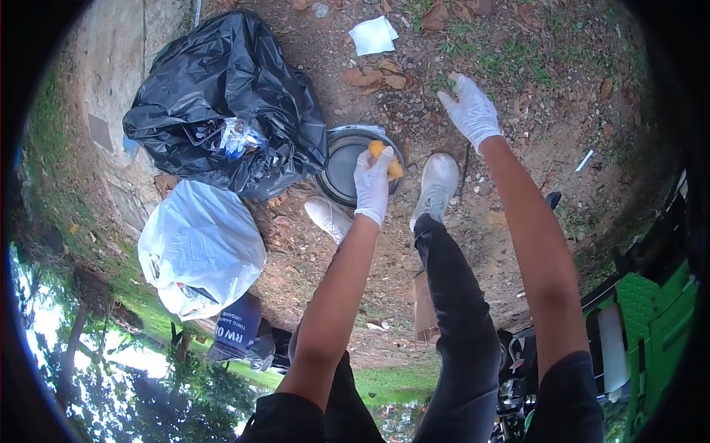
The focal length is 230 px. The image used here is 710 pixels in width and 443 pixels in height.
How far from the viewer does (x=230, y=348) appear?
1.300 meters

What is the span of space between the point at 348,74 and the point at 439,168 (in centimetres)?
36.3

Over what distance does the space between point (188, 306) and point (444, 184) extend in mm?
1050

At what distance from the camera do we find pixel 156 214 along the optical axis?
634 mm

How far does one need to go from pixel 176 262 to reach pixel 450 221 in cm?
94.2

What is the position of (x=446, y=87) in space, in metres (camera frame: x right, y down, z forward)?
(0.226, -0.359, 0.467)

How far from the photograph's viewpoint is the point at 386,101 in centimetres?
53.1

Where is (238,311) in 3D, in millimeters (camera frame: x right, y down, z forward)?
(-882, 621, 1424)

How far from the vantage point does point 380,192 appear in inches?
15.60

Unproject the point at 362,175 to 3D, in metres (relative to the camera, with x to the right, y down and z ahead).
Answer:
(0.007, -0.096, 0.411)

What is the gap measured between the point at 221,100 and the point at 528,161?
900 mm

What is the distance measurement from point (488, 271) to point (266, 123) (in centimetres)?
108.1

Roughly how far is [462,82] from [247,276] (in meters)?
0.896

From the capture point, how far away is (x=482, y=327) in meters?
0.337

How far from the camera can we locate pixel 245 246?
2.512ft

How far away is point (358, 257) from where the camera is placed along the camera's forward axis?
37.6 cm

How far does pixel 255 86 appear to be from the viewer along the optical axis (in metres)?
0.365

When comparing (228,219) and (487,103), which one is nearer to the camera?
(487,103)

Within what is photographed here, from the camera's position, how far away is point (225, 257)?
0.677 meters
